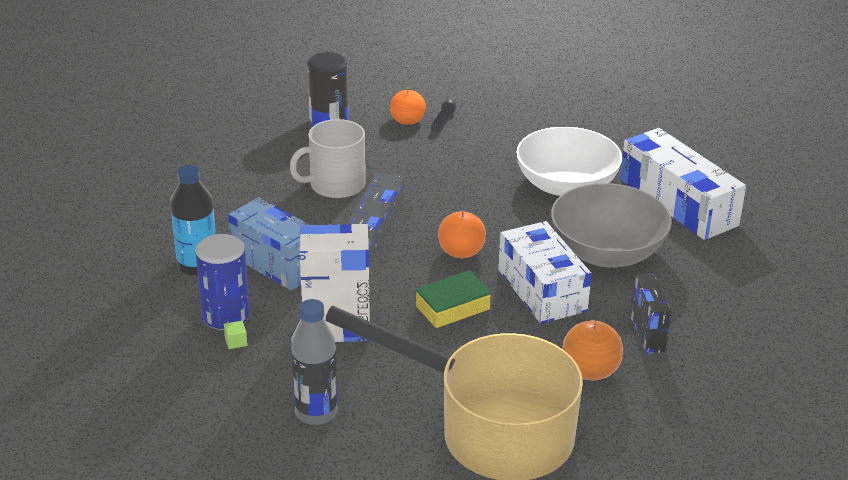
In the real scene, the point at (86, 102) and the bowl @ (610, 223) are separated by 0.95 metres, point to point.
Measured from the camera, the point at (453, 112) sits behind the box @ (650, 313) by 0.55 metres.
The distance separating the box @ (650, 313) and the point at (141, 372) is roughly 0.68 metres.
